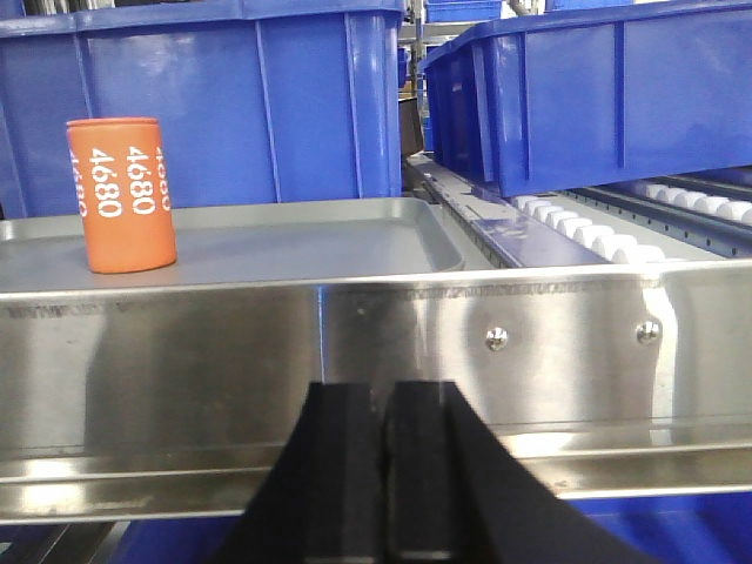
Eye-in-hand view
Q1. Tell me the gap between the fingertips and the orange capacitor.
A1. 25.0 centimeters

